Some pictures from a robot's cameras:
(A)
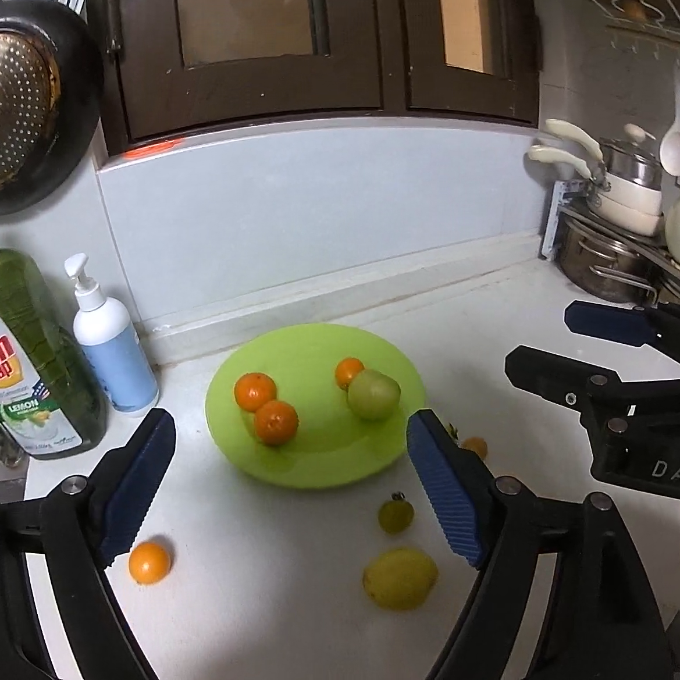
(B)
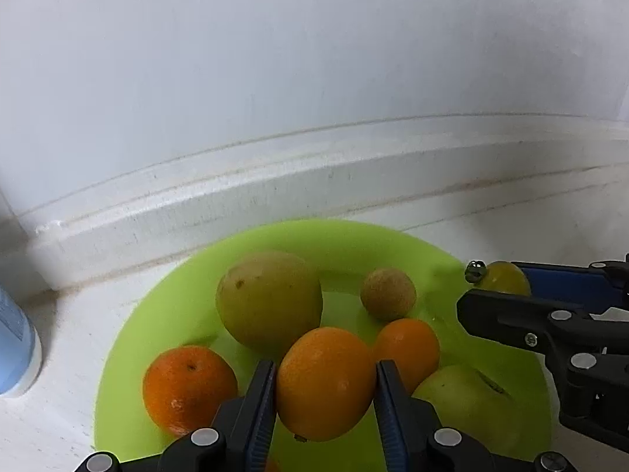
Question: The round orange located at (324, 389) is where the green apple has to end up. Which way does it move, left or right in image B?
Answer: left

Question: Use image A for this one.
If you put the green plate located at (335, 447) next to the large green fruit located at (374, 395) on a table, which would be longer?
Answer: green plate

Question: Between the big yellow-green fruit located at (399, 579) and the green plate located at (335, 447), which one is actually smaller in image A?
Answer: big yellow-green fruit

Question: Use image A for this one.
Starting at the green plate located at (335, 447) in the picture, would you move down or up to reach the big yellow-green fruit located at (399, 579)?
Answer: down

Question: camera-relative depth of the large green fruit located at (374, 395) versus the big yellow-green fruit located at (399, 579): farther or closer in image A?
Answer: farther

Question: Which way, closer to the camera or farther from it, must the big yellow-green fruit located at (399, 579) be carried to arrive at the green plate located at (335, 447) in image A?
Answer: farther

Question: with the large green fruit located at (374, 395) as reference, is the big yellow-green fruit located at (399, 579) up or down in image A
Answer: down

